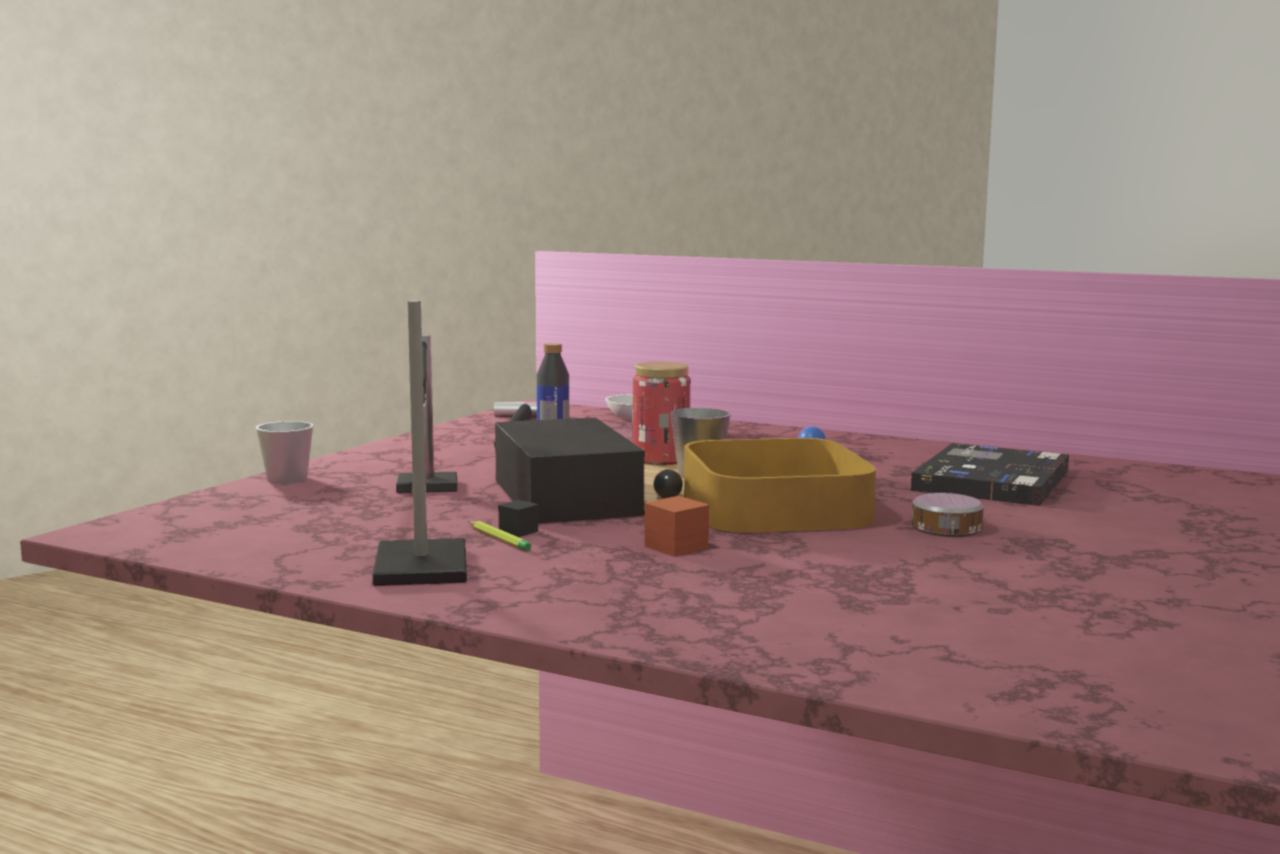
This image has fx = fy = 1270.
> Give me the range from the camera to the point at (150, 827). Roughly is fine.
approximately 2.4 meters
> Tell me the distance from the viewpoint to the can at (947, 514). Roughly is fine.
approximately 1.5 meters
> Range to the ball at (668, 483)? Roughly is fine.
approximately 1.7 meters
